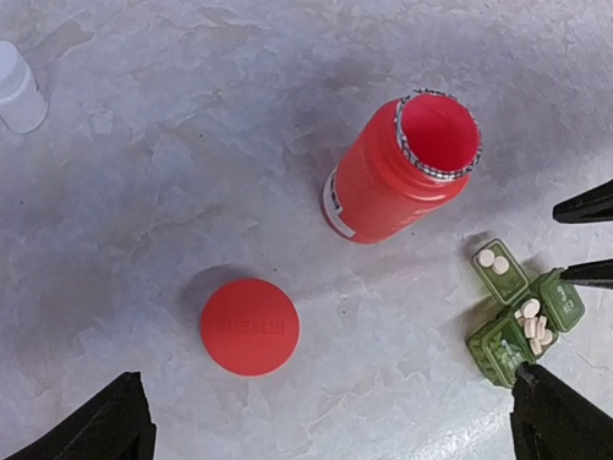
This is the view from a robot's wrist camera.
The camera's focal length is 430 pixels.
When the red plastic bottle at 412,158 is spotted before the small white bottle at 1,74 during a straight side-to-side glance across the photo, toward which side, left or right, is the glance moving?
left
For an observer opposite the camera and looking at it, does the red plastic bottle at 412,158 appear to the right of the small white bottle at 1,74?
no
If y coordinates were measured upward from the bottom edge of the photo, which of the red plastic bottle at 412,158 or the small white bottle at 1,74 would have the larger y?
the small white bottle
